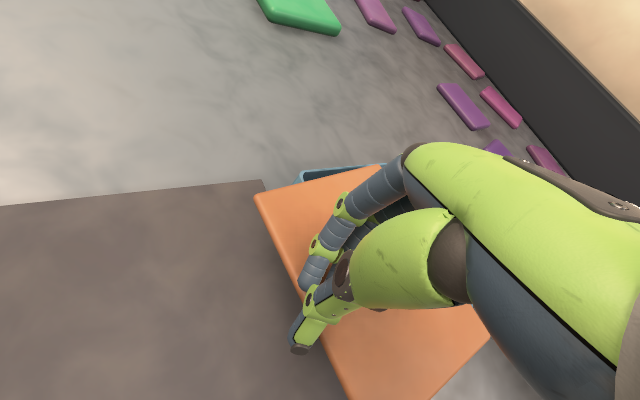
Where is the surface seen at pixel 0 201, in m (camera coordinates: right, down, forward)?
(-0.206, 0.001, 0.198)

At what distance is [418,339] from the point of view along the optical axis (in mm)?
212

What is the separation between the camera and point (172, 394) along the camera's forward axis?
186 millimetres

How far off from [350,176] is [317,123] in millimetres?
162

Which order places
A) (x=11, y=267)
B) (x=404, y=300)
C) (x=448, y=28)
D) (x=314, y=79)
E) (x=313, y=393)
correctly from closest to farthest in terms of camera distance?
1. (x=404, y=300)
2. (x=11, y=267)
3. (x=313, y=393)
4. (x=314, y=79)
5. (x=448, y=28)

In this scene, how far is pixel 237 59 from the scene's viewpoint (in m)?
0.393

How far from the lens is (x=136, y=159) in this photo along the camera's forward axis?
25.7 centimetres

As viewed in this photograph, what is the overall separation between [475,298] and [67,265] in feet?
0.762

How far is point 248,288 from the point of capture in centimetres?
24.2

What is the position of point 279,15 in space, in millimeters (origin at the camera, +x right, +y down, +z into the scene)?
(-62, -281, 469)

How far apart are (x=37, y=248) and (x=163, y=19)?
0.984ft

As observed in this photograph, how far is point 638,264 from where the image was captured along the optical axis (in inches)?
1.84

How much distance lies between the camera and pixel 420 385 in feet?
0.642

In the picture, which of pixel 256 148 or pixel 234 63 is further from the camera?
pixel 234 63

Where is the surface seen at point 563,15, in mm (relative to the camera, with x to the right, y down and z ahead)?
(1013, -767, 1279)

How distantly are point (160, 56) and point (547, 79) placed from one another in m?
0.926

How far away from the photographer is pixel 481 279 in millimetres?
64

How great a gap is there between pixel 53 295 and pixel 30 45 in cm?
22.6

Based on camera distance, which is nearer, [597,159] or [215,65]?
[215,65]

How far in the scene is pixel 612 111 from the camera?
0.725 meters

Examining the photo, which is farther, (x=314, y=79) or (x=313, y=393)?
(x=314, y=79)

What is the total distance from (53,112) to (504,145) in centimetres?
77.9

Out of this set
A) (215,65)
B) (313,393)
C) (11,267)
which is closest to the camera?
(11,267)
